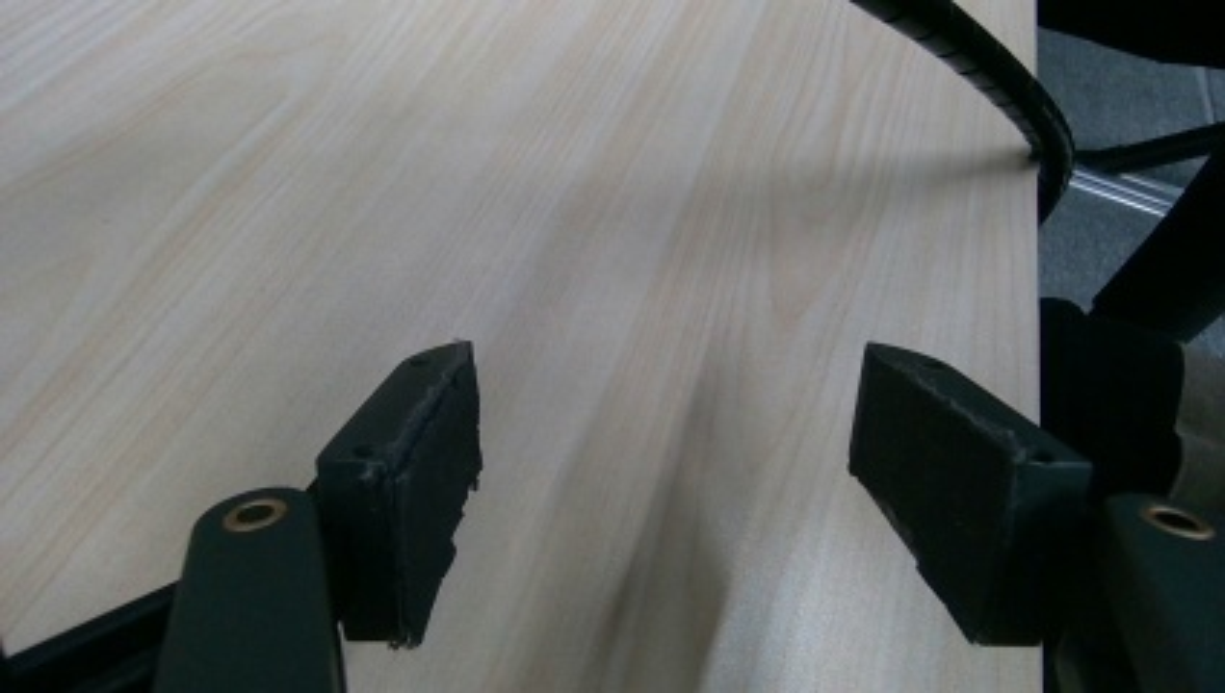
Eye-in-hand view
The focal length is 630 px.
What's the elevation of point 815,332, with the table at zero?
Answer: approx. 0.0 cm
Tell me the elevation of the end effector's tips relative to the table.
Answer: approx. 3.6 cm
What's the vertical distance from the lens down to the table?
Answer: approx. 13.7 cm
